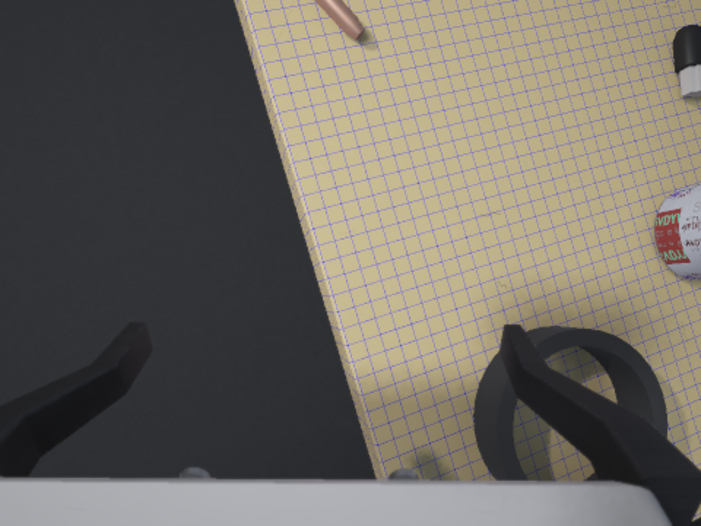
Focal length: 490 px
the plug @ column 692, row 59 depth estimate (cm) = 27.0
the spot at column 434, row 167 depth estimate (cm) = 24.9
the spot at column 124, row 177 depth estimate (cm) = 86.1
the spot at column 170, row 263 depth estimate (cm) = 86.6
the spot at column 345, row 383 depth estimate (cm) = 91.0
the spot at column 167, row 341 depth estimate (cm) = 85.6
